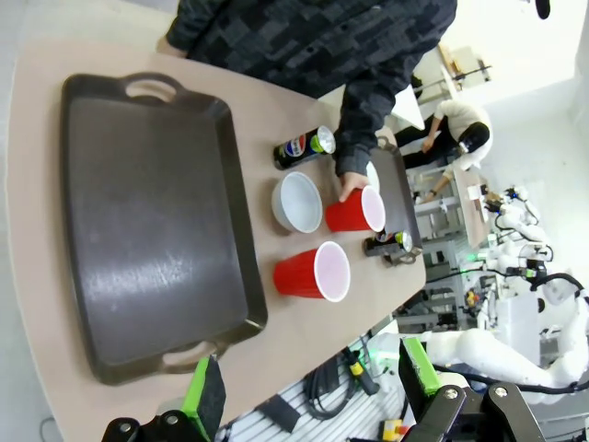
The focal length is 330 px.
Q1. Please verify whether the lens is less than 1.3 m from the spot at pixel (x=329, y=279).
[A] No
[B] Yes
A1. [B]

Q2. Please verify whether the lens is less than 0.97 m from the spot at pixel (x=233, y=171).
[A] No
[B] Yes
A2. [B]

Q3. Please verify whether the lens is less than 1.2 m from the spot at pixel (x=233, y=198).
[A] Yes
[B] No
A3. [A]

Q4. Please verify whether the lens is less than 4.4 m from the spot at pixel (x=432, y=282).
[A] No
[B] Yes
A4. [B]

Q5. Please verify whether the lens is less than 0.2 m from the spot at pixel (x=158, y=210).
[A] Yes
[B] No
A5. [B]

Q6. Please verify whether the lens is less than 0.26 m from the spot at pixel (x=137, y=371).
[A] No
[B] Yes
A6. [A]

